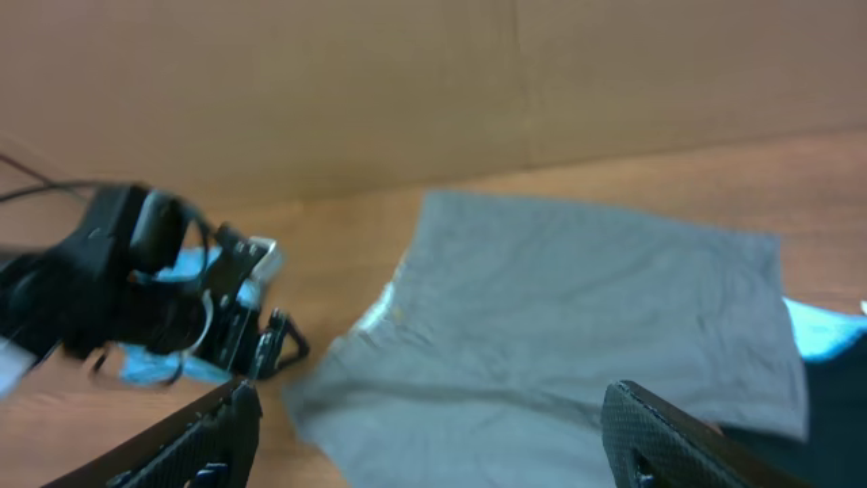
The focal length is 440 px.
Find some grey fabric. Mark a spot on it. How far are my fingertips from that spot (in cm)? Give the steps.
Where the fingertips would meet: at (428, 403), depth ≈ 9.5 cm
Grey fabric: at (564, 297), depth ≈ 60.8 cm
Ahead = object depth − fingertip depth = 60.8 − 9.5 = 51.3 cm
Right of the fingertips ≈ 18.6 cm
Down from the fingertips ≈ 4.2 cm
Straight-line distance = √(ahead² + right² + down²) = √(51.3² + 18.6² + 4.2²) = 54.7 cm
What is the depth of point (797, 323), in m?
0.503
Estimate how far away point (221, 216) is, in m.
0.908
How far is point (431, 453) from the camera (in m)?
0.549
